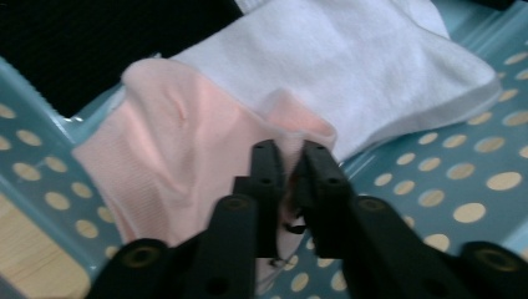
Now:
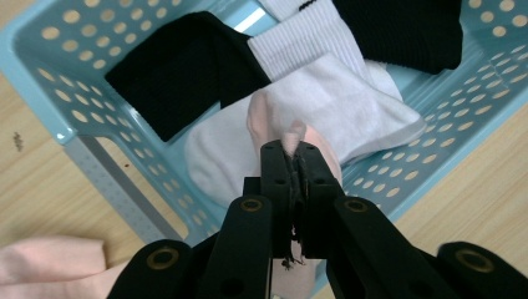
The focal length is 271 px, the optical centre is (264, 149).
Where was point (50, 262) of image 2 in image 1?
out of view
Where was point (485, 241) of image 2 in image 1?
out of view
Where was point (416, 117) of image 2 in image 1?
[490, 75]
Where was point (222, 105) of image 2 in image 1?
[164, 55]
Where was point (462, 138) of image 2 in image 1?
out of view
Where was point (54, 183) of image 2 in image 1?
out of view
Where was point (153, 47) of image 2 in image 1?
out of view
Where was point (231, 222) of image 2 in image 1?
on the gripper
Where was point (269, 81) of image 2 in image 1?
[241, 13]
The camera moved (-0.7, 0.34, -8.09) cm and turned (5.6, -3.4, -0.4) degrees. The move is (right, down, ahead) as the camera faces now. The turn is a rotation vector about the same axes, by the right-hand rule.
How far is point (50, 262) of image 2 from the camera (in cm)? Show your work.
In image 1: out of view, so can't triangulate
Depth ≈ 20.1 cm
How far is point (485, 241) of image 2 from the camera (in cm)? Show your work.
In image 1: out of view, so can't triangulate
Depth ≈ 23.4 cm
